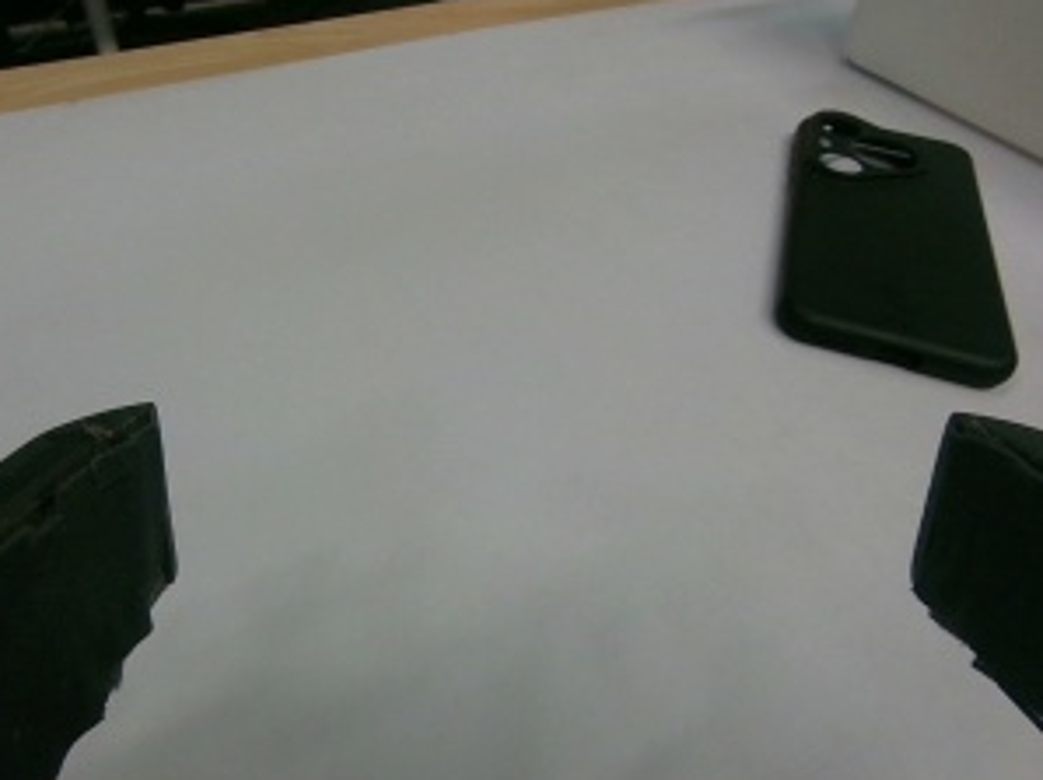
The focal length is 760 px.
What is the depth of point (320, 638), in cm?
17.5
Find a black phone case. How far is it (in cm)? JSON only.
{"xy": [890, 295], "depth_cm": 26.4}
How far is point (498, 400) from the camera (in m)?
0.230
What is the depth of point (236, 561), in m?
0.187
